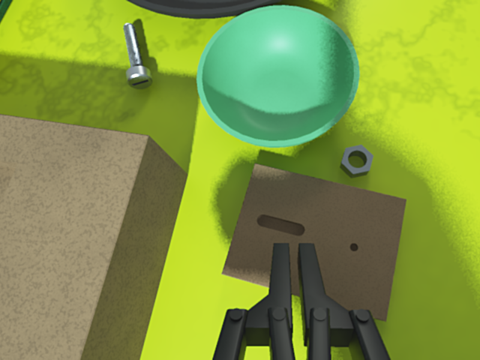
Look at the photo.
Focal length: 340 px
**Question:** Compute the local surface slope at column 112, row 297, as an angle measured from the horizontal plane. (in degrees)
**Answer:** Around 90°

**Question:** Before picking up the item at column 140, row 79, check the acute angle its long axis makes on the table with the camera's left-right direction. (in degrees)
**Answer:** Around 75°

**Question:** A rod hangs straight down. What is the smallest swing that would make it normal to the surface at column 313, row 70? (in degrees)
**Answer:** Around 29°

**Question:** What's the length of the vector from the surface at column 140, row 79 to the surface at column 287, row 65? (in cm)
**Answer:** Around 9 centimeters

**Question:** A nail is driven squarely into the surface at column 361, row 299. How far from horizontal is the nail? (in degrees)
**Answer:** Around 90°

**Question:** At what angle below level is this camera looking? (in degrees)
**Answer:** Around 71°

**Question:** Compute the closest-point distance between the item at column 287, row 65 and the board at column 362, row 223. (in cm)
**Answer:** Around 1 centimeter

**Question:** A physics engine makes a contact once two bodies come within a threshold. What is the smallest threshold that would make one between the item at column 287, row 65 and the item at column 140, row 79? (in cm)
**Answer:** Around 4 centimeters

